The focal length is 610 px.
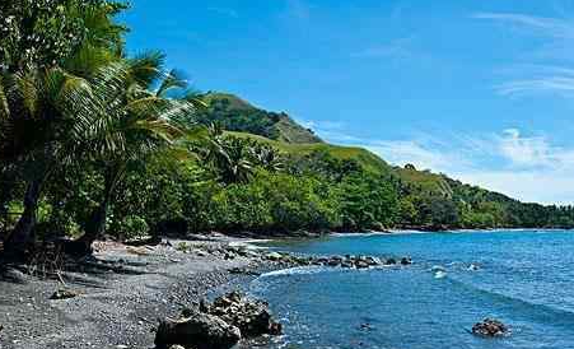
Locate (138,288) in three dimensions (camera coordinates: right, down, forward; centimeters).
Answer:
(-600, 460, 2451)

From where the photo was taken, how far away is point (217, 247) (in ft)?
187

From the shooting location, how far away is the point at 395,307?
2852 cm

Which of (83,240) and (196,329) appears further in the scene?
(83,240)

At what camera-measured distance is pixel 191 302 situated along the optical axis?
24.3 metres

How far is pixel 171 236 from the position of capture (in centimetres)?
6869

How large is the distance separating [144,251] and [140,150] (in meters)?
12.3

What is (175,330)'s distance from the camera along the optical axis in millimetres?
15167

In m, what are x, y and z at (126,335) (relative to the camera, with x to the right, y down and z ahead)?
(-4.38, 4.40, 16.59)

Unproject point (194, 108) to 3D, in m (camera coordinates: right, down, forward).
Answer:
(-5.17, -3.64, 34.04)

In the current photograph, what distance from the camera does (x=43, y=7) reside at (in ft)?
57.7

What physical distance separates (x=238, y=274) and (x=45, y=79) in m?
19.8

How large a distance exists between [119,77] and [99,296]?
954 centimetres

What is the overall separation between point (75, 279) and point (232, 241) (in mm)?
54312

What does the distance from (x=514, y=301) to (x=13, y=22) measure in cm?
2867

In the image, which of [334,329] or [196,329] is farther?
[334,329]

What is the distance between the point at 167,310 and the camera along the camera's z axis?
21.7m

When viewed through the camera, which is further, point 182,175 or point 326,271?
point 182,175

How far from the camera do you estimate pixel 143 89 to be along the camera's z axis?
1190 inches

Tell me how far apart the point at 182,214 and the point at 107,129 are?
46312 mm

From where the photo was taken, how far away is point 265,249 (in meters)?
66.0

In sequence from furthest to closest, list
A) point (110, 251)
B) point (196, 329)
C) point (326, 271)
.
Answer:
1. point (326, 271)
2. point (110, 251)
3. point (196, 329)

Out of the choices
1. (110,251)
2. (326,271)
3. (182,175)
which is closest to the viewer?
(110,251)
